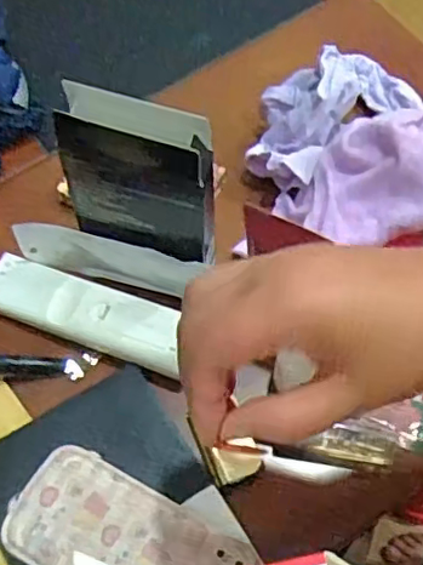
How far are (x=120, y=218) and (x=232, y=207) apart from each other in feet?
0.422

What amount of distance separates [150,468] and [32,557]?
0.325 ft

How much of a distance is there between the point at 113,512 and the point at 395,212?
0.295 metres

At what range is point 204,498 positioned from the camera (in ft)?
1.510

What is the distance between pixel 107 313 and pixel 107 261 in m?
0.045

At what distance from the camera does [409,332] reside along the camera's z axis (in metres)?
0.285

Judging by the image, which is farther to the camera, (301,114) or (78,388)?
(301,114)

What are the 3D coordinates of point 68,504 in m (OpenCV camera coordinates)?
(-0.095, 0.147, 0.452)

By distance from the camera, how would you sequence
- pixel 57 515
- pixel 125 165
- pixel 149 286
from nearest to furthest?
pixel 57 515
pixel 125 165
pixel 149 286

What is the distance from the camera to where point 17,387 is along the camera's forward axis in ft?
1.729

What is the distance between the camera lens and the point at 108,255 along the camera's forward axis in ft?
1.779

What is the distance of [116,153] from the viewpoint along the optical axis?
19.36 inches

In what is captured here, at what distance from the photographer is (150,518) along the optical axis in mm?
449

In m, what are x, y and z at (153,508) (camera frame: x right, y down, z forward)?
(-0.039, 0.150, 0.453)

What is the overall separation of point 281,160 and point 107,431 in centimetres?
25.4

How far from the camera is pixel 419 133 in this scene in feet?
1.732

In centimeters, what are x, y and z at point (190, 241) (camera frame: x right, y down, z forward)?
(-1.5, -2.9, 51.6)

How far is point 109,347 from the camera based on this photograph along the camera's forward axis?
52.5 cm

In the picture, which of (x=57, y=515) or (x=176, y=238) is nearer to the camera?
(x=57, y=515)

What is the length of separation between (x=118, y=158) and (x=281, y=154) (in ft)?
0.518

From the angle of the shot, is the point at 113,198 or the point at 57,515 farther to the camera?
the point at 113,198

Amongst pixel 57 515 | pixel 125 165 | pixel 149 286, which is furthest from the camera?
pixel 149 286

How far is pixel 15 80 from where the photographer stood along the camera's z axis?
0.631 meters
